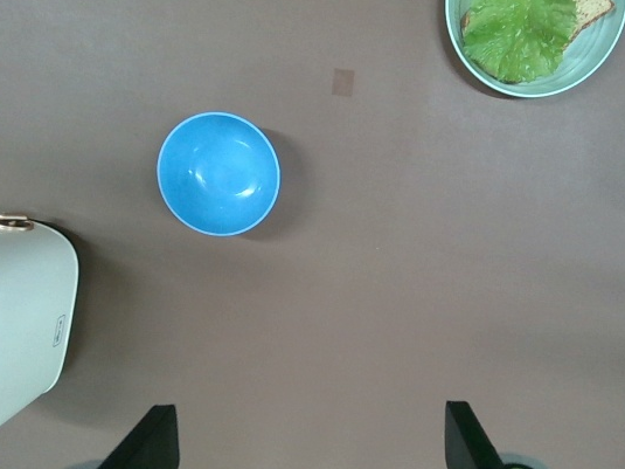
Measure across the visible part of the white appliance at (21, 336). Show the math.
Physical size ≈ 22.8 cm
Opposite edges: (21, 215), (21, 408)
Apparent size = 408 - 215 = 193 px
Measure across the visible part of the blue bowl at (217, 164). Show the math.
Physical size ≈ 13.6 cm
Opposite edges: (219, 112), (219, 235)
Apparent size = 235 - 112 = 123 px
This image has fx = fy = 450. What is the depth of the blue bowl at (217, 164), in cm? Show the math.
Depth = focal length · physical size / apparent size = 450 · 13.6 / 123 = 49.8 cm
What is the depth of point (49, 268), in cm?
51.3
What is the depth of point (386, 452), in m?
0.624
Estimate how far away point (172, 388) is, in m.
0.609
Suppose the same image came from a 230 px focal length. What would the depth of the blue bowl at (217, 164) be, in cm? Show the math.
Depth = focal length · physical size / apparent size = 230 · 13.6 / 123 = 25.4 cm
